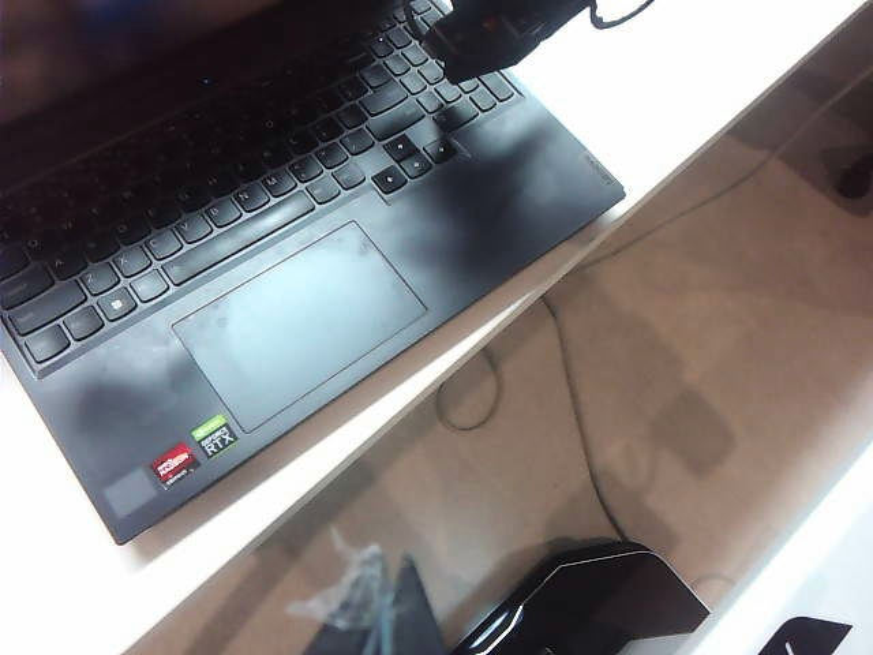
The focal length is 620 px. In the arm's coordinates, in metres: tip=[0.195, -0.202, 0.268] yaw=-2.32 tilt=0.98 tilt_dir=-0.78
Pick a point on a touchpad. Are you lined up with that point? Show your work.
Touchpad: pixel (300, 321)
Where the gripper would land if lowered straight down: (399, 622)
Error right in the image ≈ -0.065 m
Error up in the image ≈ 0.152 m
Image right, in the arm's axes = (cos(yaw), sin(yaw)) = (cos(-2.32), sin(-2.32)) = (-0.681, -0.732)
Image up, in the arm's axes = (-sin(yaw), cos(yaw)) = (0.732, -0.681)
Move = error right · image right + error up · image up = -0.065 · (-0.681, -0.732) + 0.152 · (0.732, -0.681) = (0.156, -0.056) m
Target = tip + move = (0.195, -0.202) + (0.156, -0.056) = (0.351, -0.258) m
Distance to move = √(0.156² + (-0.056)²) = 0.166 m
Lined up (within 0.02 m)? 0.166 ≥ 0.02, so no
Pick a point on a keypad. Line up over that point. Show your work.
Keypad: pixel (206, 178)
Where the gripper would land if lowered straight down: (399, 622)
Error right in the image ≈ -0.131 m
Error up in the image ≈ 0.242 m
Image right, in the arm's axes = (cos(yaw), sin(yaw)) = (cos(-2.32), sin(-2.32)) = (-0.681, -0.732)
Image up, in the arm's axes = (-sin(yaw), cos(yaw)) = (0.732, -0.681)
Move = error right · image right + error up · image up = -0.131 · (-0.681, -0.732) + 0.242 · (0.732, -0.681) = (0.266, -0.069) m
Target = tip + move = (0.195, -0.202) + (0.266, -0.069) = (0.461, -0.271) m
Distance to move = √(0.266² + (-0.069)²) = 0.275 m
Lined up before the move (within 0.02 m)? 0.275 ≥ 0.02, so no
